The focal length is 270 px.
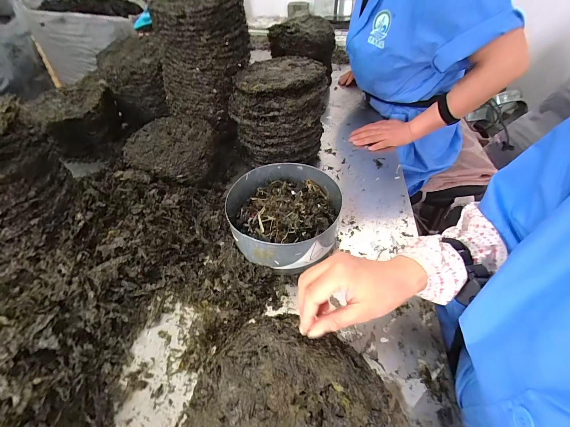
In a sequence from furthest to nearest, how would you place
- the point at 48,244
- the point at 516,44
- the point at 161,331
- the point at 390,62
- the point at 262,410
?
1. the point at 390,62
2. the point at 516,44
3. the point at 48,244
4. the point at 161,331
5. the point at 262,410

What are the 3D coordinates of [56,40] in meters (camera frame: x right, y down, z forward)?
(-1.147, -0.868, 1.357)

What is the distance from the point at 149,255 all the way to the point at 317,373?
0.324 metres

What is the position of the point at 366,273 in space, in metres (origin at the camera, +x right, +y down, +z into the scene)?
(0.085, 0.062, 0.281)

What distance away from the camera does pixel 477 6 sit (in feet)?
1.873

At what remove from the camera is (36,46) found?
1529 millimetres

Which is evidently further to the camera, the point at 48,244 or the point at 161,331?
the point at 48,244

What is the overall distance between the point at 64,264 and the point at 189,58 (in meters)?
0.477

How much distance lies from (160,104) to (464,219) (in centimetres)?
80.1

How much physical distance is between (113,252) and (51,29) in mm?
1561

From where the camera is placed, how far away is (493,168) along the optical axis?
2.804ft

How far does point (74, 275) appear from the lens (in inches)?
17.17

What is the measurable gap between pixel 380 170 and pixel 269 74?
1.132 ft

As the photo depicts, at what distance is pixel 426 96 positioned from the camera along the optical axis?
0.765 metres

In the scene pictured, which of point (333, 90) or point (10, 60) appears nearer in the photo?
point (333, 90)

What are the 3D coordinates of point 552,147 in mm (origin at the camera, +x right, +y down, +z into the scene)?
(296, -74, 301)

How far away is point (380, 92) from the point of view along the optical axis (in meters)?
0.819

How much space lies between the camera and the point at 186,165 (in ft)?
1.871

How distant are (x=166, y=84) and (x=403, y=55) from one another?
596 mm

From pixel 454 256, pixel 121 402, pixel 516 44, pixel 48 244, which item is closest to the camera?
pixel 454 256

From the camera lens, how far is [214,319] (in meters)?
0.403

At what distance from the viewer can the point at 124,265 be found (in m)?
0.441

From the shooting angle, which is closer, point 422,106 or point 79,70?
point 422,106
